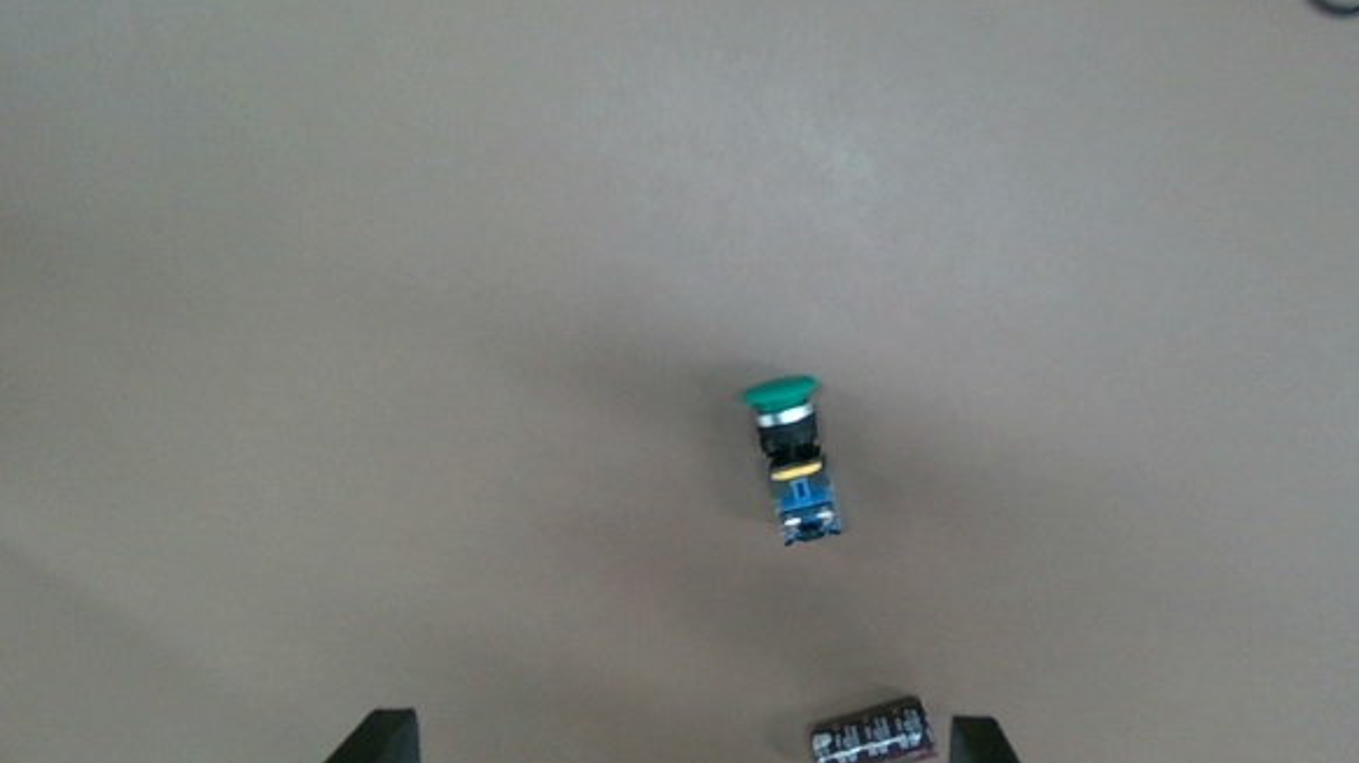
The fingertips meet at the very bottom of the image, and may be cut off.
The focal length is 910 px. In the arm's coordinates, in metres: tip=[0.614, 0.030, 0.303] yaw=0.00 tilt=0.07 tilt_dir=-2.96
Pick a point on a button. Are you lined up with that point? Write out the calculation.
Button: pixel (795, 458)
Where the gripper would land: (765, 457)
Gap right in the image ≈ 0.015 m
Gap up in the image ≈ 0.000 m
Image right, in the arm's axes = (cos(yaw), sin(yaw)) = (cos(0.00), sin(0.00)) = (1.000, 0.000)
Image up, in the arm's axes = (-sin(yaw), cos(yaw)) = (0.000, 1.000)
Move = gap right × image right + gap up × image up = 0.015 × (1.000, 0.000) + 0.000 × (0.000, 1.000) = (0.015, 0.000) m
Goal = tip + move = (0.614, 0.030) + (0.015, 0.000) = (0.629, 0.030) m
Distance to move = √(0.015² + 0.000²) = 0.015 m
Lined up (within 0.02 m)? 0.015 < 0.02, so yes
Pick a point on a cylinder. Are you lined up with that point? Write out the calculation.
Cylinder: pixel (872, 743)
Where the gripper would land: (765, 457)
Gap right in the image ≈ 0.054 m
Gap up in the image ≈ -0.153 m
Image right, in the arm's axes = (cos(yaw), sin(yaw)) = (cos(0.00), sin(0.00)) = (1.000, 0.000)
Image up, in the arm's axes = (-sin(yaw), cos(yaw)) = (0.000, 1.000)
Move = gap right × image right + gap up × image up = 0.054 × (1.000, 0.000) + (-0.153) × (0.000, 1.000) = (0.054, -0.153) m
Goal = tip + move = (0.614, 0.030) + (0.054, -0.153) = (0.668, -0.123) m
Distance to move = √(0.054² + (-0.153)²) = 0.162 m
Lined up (within 0.02 m)? 0.162 ≥ 0.02, so no
